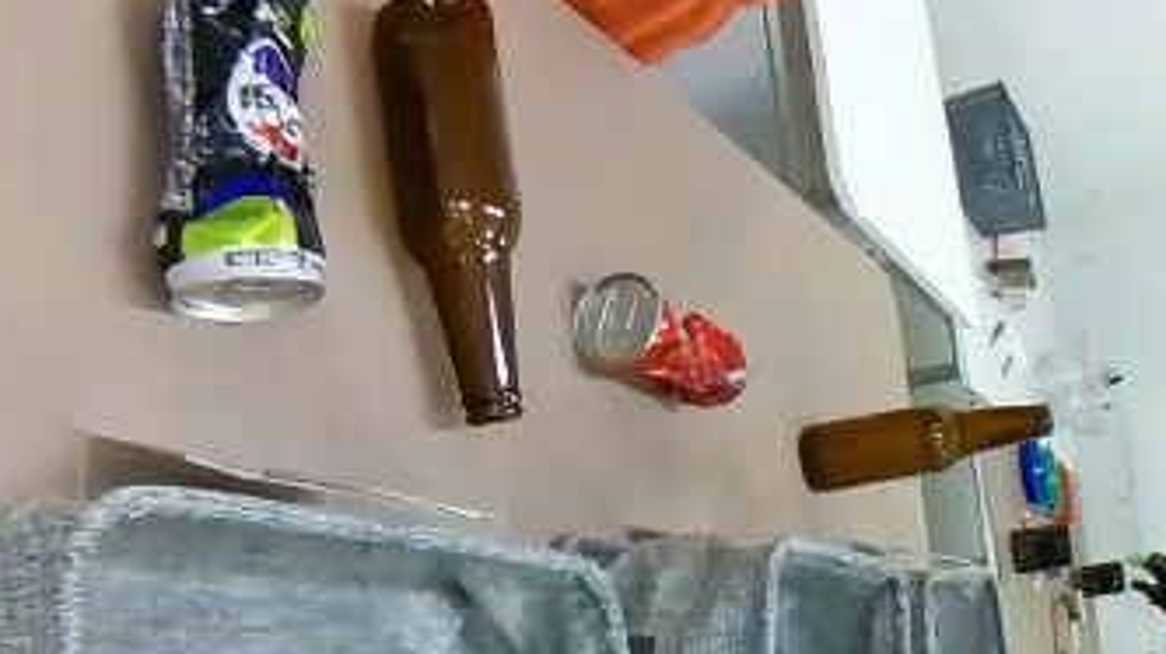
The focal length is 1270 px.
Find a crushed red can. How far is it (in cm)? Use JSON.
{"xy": [632, 337], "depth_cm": 66.4}
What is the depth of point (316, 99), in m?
0.490
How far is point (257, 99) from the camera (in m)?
0.398
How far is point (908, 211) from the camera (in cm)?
149.1
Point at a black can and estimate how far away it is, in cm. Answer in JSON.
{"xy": [236, 232], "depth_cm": 38.8}
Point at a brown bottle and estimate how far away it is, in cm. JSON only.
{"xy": [453, 180], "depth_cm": 51.5}
